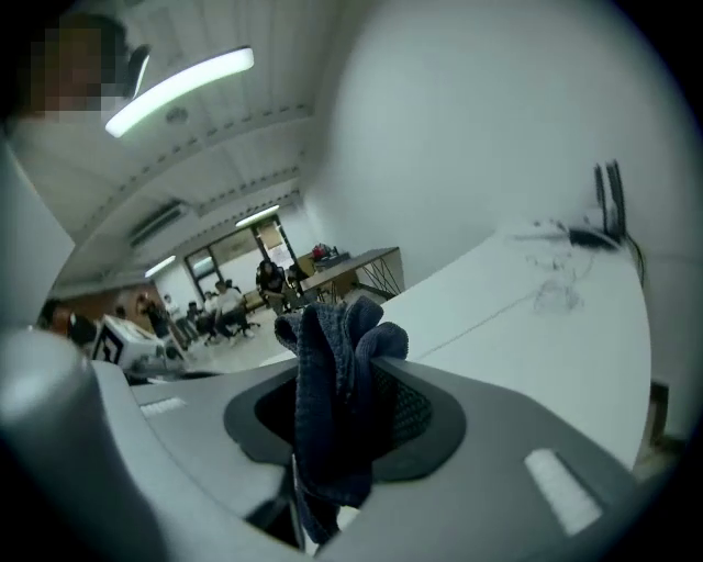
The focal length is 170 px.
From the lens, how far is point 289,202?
396.4cm

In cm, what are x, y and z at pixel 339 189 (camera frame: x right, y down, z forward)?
(-12.3, -111.4, 197.6)

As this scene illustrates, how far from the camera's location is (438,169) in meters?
0.800

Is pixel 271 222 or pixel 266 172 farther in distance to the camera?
pixel 271 222

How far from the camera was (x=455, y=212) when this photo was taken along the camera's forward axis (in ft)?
2.780

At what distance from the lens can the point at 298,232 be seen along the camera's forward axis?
13.486 ft

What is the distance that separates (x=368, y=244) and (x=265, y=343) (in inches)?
81.05

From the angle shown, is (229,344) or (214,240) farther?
(214,240)

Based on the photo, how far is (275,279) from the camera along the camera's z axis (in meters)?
2.648

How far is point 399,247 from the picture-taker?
1487mm

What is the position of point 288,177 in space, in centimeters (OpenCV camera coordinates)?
(-129.5, -210.6, 310.4)

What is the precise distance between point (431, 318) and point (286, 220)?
4347 mm

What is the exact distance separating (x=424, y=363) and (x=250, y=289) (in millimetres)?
4378

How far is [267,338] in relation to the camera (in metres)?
2.369

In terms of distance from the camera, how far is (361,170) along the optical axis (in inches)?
56.63

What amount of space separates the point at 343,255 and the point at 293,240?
6.351 ft

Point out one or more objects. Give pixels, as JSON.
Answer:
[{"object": "cloth", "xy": [335, 379]}]
